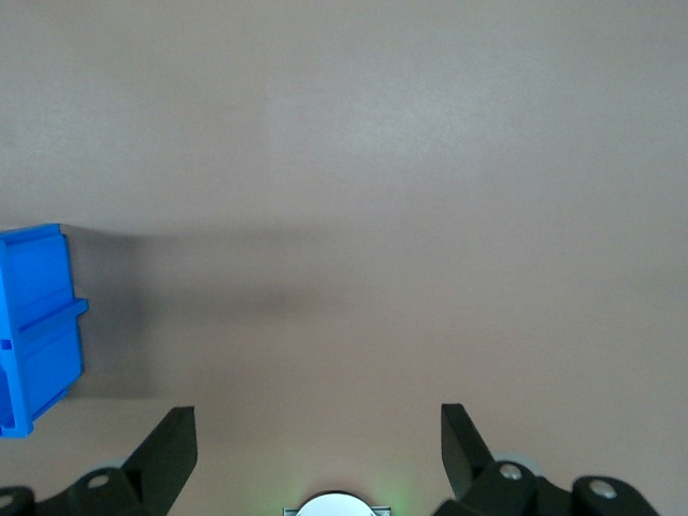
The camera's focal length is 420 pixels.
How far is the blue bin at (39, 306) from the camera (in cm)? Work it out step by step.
Real span ≈ 25.6 cm
Edges: (44, 226), (44, 412)
Span in pixels = 412 - 226 = 186 px
Depth = focal length · real span / span in pixels = 420 · 25.6 / 186 = 57.8 cm
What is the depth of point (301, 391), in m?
0.673
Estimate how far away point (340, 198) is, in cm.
60.4
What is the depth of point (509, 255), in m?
0.625
